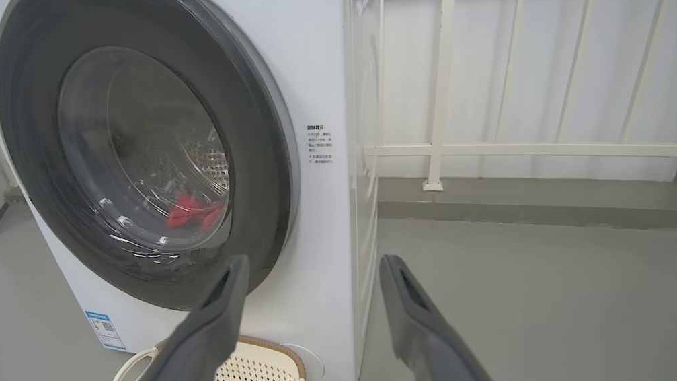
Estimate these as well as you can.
How far is the cream railing at (444, 70) to pixel (125, 281) (m)?
1.2 m
Can you tell if the cream railing at (444, 70) is closer to the camera than pixel (125, 281)?
nope
Which is nearer to us in this shot, pixel (355, 143) or pixel (452, 229)?
pixel (355, 143)
